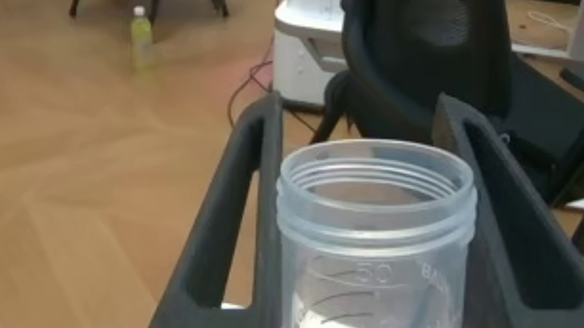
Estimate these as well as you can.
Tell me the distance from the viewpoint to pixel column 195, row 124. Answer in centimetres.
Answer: about 182.6 cm
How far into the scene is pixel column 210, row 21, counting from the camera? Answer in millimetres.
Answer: about 2444 mm
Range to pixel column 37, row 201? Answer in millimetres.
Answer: about 1519 mm
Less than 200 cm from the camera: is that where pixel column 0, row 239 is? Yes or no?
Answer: yes
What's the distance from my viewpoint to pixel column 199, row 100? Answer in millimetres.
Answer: about 1943 mm
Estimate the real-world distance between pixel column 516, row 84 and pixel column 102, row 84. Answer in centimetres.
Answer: about 134.9 cm
